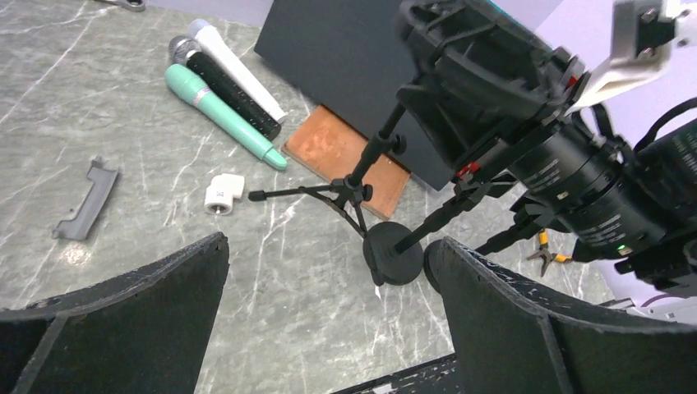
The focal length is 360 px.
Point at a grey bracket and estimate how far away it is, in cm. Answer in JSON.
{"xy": [71, 229], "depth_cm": 41.4}
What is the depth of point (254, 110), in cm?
58.1
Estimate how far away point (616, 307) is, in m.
0.768
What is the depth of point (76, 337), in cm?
6.4
